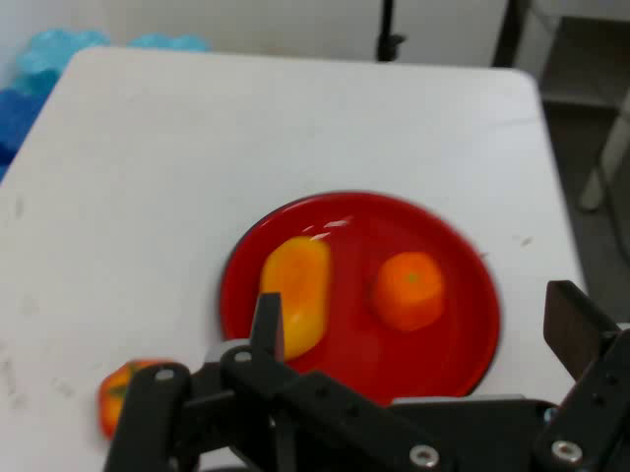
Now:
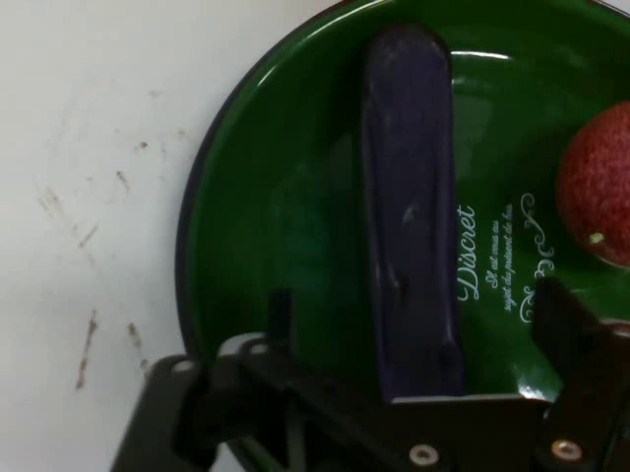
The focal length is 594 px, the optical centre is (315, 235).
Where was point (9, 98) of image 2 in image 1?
out of view
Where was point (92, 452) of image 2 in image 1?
out of view
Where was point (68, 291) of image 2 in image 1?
out of view
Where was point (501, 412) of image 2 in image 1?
on the gripper
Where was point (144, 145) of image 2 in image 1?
out of view
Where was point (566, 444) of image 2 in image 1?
on the gripper
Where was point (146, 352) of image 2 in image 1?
out of view
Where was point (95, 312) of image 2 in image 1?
out of view
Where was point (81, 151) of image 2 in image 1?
out of view
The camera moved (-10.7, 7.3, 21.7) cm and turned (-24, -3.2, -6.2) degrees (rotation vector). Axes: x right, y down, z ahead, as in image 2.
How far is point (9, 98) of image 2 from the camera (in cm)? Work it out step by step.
Same point in image 1: out of view, so can't triangulate
Depth ≈ 24.4 cm
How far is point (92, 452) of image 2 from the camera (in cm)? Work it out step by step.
Same point in image 1: out of view, so can't triangulate
Depth ≈ 21.8 cm
